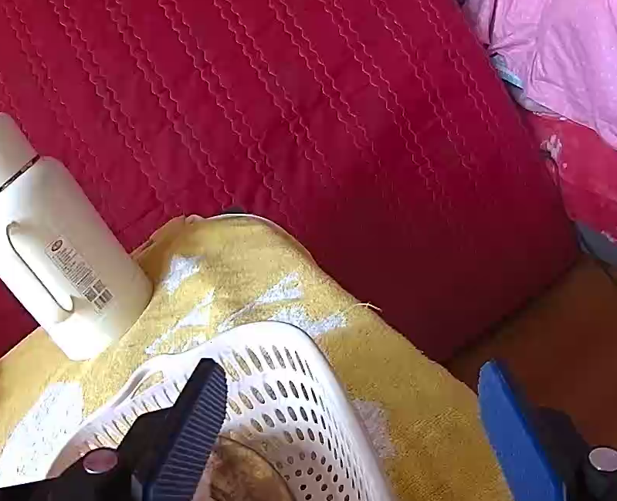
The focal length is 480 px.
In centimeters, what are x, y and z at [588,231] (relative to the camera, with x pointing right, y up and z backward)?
(70.4, 4.8, -105.3)

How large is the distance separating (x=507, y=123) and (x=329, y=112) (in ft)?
1.438

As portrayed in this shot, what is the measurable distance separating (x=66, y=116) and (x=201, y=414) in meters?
0.950

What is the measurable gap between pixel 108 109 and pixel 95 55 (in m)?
0.122

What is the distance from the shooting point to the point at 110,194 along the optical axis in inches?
35.86

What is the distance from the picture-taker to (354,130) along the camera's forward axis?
3.205 feet

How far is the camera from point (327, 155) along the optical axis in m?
0.976

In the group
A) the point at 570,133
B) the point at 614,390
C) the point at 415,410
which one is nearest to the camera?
the point at 415,410

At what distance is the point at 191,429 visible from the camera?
9.6 centimetres

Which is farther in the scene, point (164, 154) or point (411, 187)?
point (411, 187)

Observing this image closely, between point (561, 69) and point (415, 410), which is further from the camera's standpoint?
point (561, 69)

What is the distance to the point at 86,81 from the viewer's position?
0.860 metres

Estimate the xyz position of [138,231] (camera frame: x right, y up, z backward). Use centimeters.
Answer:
(-35.1, 3.9, -93.7)

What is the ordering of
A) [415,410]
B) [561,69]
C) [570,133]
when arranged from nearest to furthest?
1. [415,410]
2. [561,69]
3. [570,133]

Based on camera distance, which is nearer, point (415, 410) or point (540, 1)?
point (415, 410)

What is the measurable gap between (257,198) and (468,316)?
1.884 ft

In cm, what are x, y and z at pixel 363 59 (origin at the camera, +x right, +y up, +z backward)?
(11.3, 41.1, -95.8)

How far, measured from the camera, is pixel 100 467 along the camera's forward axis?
0.076m

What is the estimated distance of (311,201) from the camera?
3.234ft

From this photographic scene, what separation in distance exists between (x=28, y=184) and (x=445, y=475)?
1.302ft

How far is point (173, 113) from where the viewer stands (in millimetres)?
909

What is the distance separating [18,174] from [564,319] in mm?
1118

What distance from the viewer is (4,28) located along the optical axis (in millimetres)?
791
